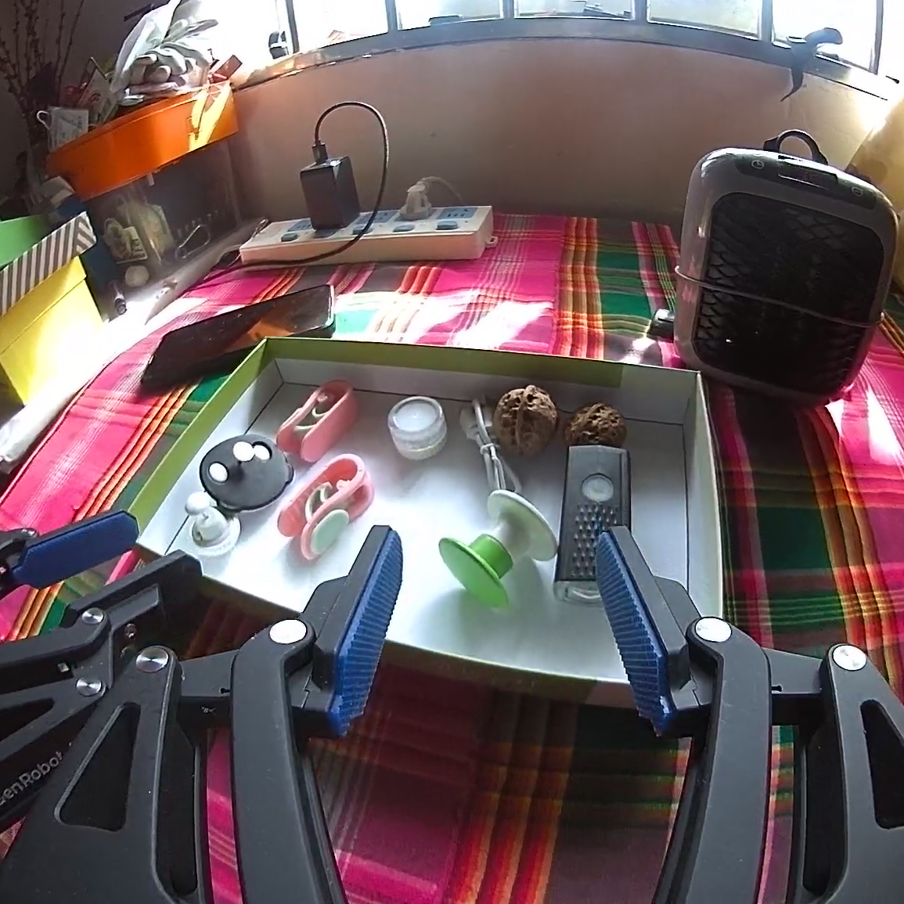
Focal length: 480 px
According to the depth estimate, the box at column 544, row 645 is 16.1 centimetres from the camera.
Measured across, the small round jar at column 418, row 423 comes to 2.6 centimetres.
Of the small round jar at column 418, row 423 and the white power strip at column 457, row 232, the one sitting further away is the white power strip.
